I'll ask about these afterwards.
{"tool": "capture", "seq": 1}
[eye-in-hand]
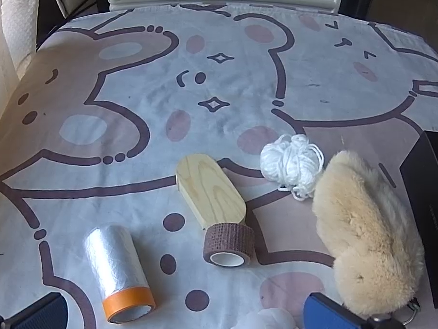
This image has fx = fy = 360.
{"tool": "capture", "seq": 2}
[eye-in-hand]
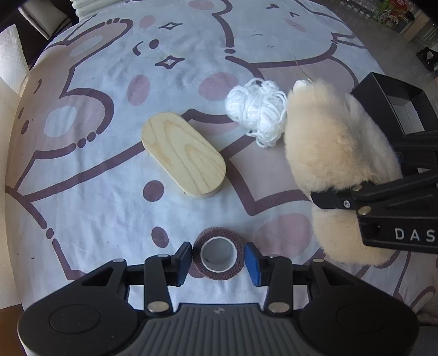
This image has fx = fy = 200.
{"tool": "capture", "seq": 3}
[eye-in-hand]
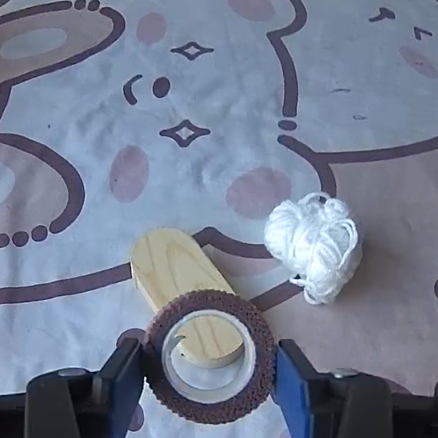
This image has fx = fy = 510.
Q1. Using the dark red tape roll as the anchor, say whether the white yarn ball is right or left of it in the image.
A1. right

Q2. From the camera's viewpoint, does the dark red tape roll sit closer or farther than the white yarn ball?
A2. closer

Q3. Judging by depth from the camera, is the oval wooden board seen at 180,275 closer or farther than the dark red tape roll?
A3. farther

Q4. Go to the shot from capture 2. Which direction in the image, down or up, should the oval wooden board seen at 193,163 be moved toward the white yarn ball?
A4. up

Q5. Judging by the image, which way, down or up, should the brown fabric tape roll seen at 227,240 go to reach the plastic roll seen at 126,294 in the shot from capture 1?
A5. down

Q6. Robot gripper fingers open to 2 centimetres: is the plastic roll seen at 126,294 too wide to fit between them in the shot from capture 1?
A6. Yes.

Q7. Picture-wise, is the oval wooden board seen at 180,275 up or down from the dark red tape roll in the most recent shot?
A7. up

